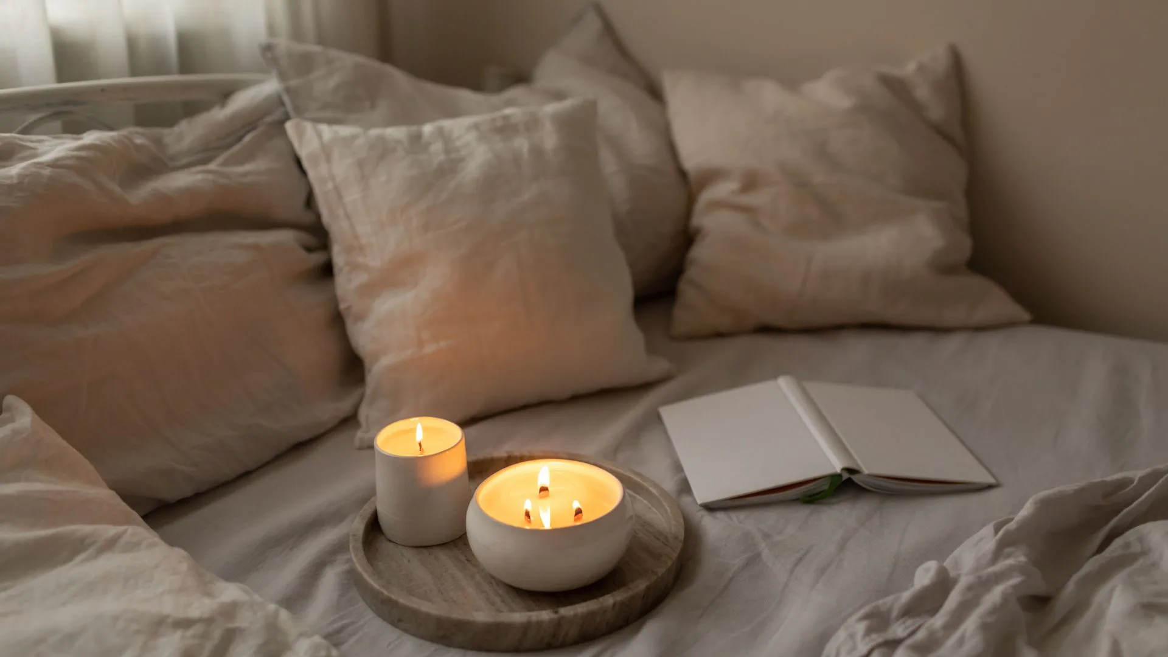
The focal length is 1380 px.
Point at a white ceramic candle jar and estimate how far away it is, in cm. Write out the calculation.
Position in the image: (549, 524)
Endpoints: (466, 528), (632, 519)
Apparent size = √((632 − 466)² + (528 − 519)²) = 166 px
Physical size ≈ 13.5 cm
Distance = focal length × physical size / apparent size = 1380 × 13.5 / 166 = 112.2 cm
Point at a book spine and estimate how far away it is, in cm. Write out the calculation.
Position in the image: (819, 426)
Endpoints: (783, 376), (860, 471)
Apparent size = √((860 − 783)² + (471 − 376)²) = 122 px
Physical size ≈ 12.1 cm
Distance = focal length × physical size / apparent size = 1380 × 12.1 / 122 = 136.9 cm
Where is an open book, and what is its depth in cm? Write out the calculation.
Position in the image: (814, 442)
Endpoints: (670, 437), (992, 475)
Apparent size = √((992 − 670)² + (475 − 437)²) = 324 px
Physical size ≈ 32.1 cm
Distance = focal length × physical size / apparent size = 1380 × 32.1 / 324 = 136.7 cm
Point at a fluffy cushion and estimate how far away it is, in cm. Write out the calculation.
Position in the image: (477, 262)
Endpoints: (291, 121), (631, 385)
Apparent size = √((631 − 291)² + (385 − 121)²) = 430 px
Physical size ≈ 45.2 cm
Distance = focal length × physical size / apparent size = 1380 × 45.2 / 430 = 145.1 cm
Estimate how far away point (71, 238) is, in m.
1.274
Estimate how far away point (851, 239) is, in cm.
169.7
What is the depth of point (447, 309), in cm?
141.1
